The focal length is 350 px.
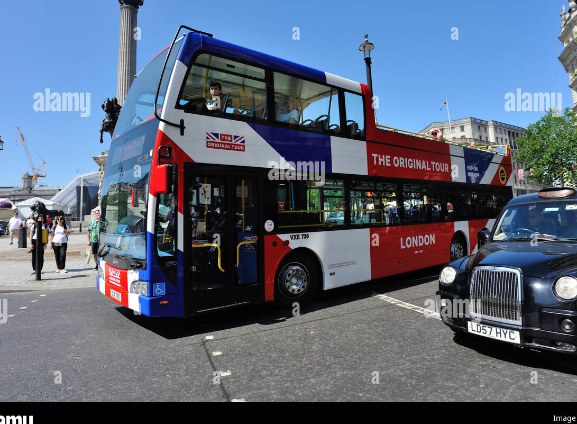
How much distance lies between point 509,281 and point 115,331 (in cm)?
527

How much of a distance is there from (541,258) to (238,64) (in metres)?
5.00

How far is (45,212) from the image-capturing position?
17413 millimetres

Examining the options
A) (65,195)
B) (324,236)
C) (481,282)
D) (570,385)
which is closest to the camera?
(570,385)

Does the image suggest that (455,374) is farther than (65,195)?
No

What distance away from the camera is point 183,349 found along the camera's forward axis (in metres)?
4.50

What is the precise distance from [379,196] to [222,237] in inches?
155

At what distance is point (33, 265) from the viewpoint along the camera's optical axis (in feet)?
37.5

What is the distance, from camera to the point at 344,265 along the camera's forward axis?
704 centimetres

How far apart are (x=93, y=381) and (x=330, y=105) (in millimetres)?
5856

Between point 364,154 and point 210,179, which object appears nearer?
point 210,179

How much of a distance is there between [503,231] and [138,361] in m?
4.95

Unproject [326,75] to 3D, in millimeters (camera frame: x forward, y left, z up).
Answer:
(7022, -778, 2796)

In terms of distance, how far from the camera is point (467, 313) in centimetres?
390

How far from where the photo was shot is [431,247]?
9122 millimetres

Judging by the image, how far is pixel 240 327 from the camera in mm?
5378

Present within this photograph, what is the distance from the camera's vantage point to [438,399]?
9.92 feet

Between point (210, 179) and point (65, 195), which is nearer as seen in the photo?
point (210, 179)

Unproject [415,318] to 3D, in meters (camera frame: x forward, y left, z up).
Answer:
(5.44, -1.96, -1.63)

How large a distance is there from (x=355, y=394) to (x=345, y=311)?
2967 millimetres

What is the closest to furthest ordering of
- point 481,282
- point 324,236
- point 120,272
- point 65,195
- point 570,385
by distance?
1. point 570,385
2. point 481,282
3. point 120,272
4. point 324,236
5. point 65,195

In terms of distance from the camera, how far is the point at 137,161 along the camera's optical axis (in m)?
5.25

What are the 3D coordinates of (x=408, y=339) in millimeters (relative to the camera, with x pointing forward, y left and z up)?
(4556, -1540, -1626)
